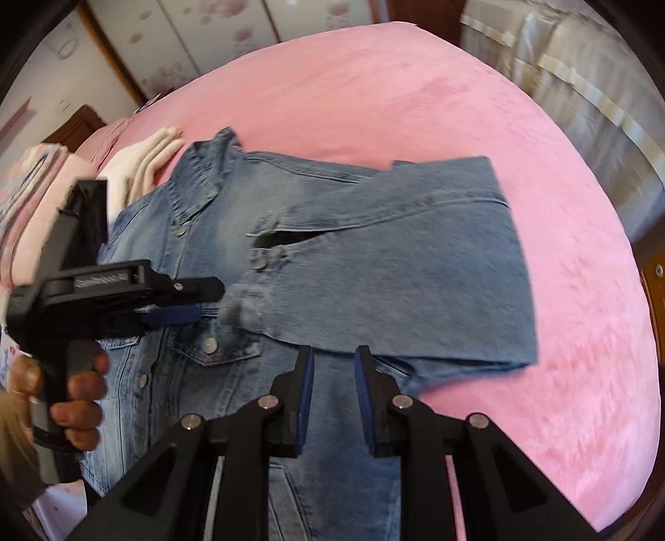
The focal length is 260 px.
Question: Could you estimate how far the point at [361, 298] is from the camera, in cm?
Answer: about 19.3 centimeters

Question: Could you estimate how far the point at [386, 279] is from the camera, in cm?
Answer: about 19.0 centimeters

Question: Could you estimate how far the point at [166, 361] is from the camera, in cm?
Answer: about 23.4 centimeters

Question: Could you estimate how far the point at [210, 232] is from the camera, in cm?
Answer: about 29.5 centimeters

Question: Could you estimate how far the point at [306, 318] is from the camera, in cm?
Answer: about 20.5 centimeters

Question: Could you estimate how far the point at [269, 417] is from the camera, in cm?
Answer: about 7.3 centimeters

